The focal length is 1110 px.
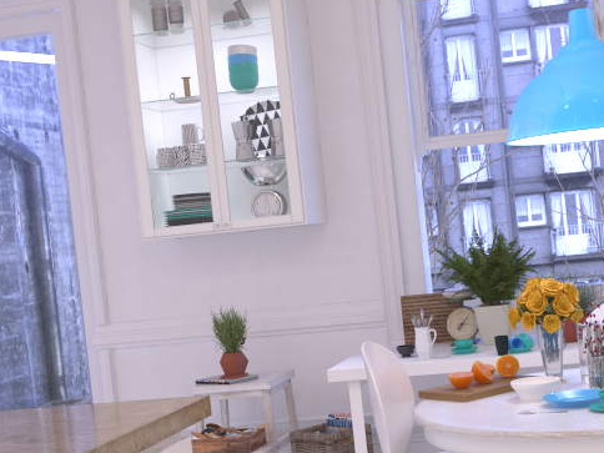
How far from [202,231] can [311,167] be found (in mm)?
602

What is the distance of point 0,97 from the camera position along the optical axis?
22.2 feet

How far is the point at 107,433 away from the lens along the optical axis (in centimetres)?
208

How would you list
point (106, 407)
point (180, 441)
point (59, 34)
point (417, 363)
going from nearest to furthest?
point (180, 441)
point (106, 407)
point (417, 363)
point (59, 34)

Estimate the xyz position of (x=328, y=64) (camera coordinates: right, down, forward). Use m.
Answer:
(0.14, -0.81, 5.58)

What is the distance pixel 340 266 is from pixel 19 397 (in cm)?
229

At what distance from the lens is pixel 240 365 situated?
5.21m

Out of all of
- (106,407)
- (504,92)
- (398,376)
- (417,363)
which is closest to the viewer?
(106,407)

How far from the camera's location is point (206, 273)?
18.9 ft

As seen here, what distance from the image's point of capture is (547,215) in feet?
28.1

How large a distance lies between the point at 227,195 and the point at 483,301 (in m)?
1.33

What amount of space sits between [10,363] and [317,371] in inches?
80.8

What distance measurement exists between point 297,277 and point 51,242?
199 centimetres

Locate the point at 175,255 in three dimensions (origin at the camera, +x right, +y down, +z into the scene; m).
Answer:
(-0.65, 0.15, 5.82)

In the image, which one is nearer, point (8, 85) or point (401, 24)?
point (401, 24)

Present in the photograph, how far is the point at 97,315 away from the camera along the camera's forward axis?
592 centimetres

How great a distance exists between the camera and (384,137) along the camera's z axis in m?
5.51

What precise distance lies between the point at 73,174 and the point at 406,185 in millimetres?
1790

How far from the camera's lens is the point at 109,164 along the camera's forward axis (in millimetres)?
5909

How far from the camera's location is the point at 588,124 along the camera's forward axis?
3.28 m

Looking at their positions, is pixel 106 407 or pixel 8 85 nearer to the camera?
pixel 106 407

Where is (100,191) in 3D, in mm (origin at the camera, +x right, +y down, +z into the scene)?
(-1040, -178, 5923)

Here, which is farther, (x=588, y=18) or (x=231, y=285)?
(x=231, y=285)
